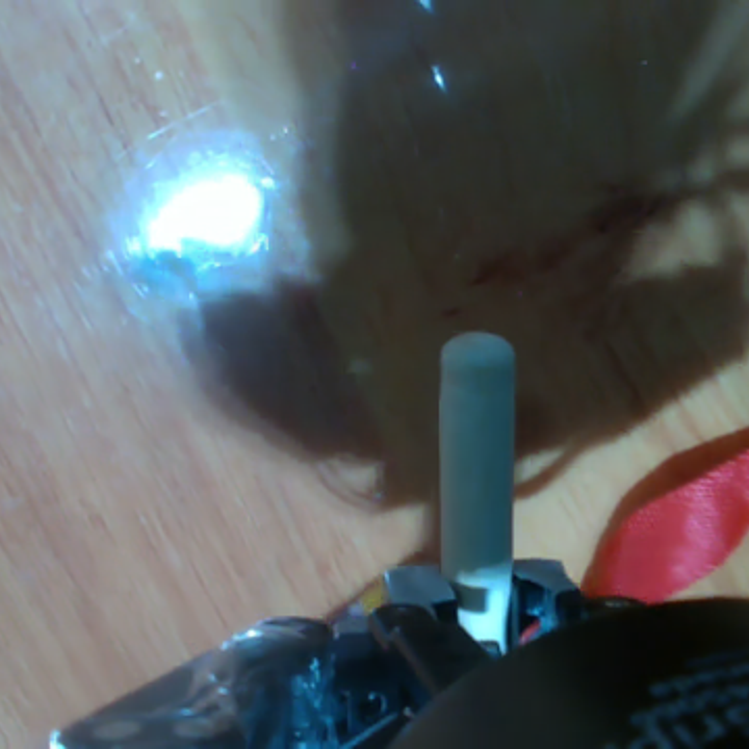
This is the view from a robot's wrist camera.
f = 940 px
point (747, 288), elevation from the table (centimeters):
0.0
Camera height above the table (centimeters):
24.2
